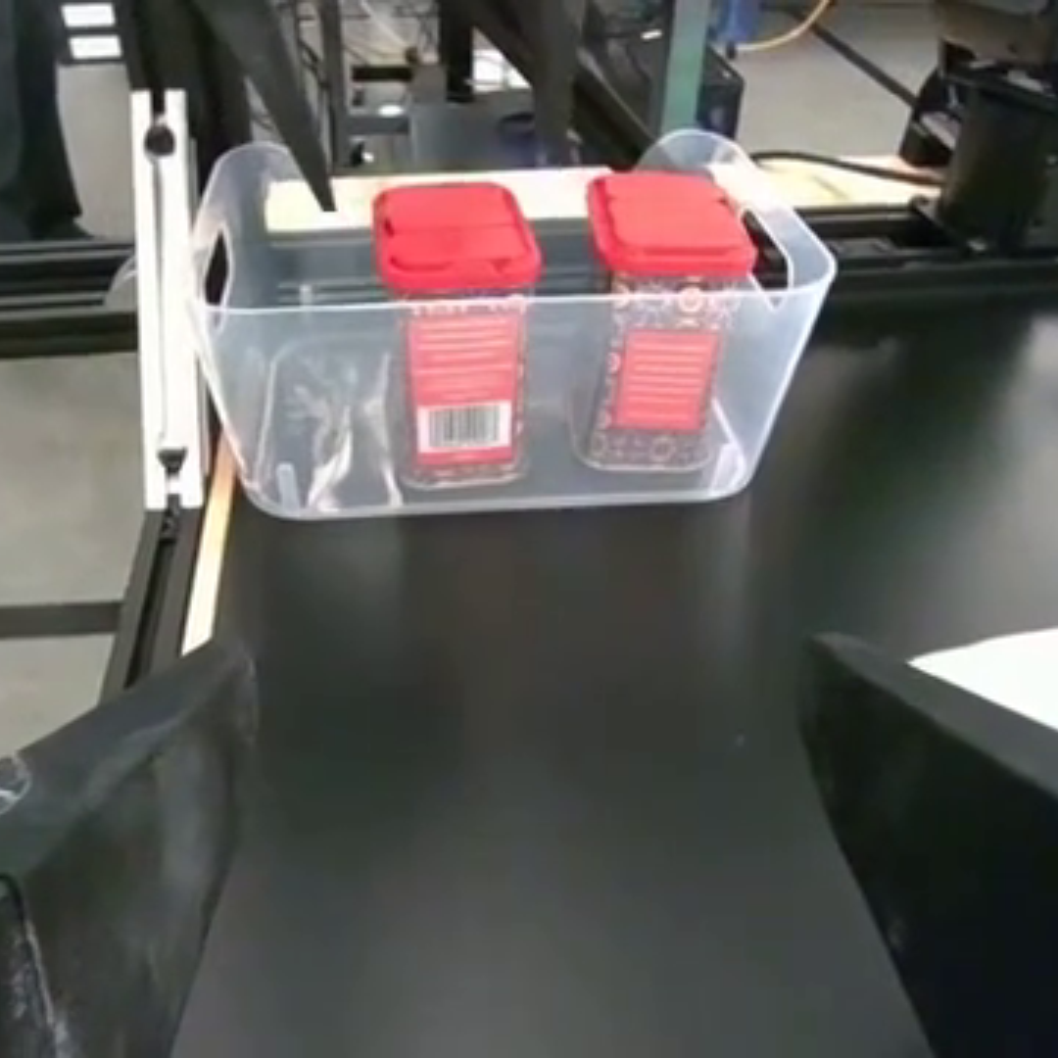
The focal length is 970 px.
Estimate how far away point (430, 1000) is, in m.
0.201
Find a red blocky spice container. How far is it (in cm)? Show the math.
Location: (454, 239)
Edge pixels: (452, 183), (472, 482)
Apparent span = √((472 − 452)² + (482 − 183)²) = 300 px
Actual span ≈ 9.8 cm
Depth = focal length × actual span / apparent span = 970 × 9.8 / 300 = 31.7 cm
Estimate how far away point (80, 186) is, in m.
2.291
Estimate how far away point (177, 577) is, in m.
0.302
